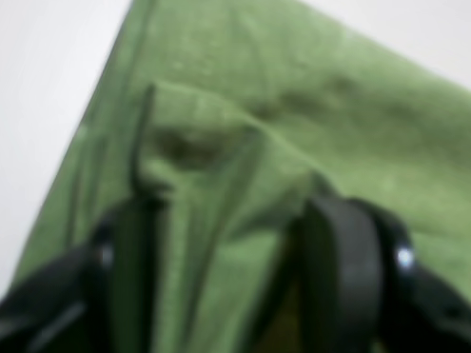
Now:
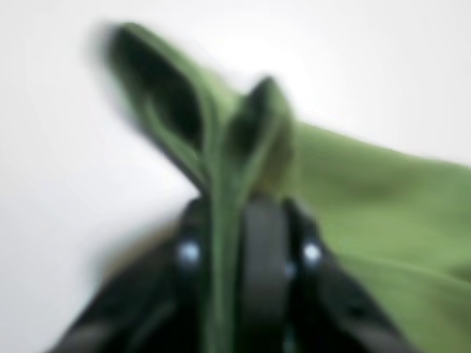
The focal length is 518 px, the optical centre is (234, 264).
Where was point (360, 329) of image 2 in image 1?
on the gripper
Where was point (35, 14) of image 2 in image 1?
out of view
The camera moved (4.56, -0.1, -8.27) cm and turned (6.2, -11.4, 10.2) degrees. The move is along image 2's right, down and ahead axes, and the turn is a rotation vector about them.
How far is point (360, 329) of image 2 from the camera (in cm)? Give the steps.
In image 1: it moves with the camera, so can't triangulate
Depth: about 8.2 cm
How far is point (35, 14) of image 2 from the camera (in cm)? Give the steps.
In image 1: out of view, so can't triangulate
Depth: about 22.4 cm
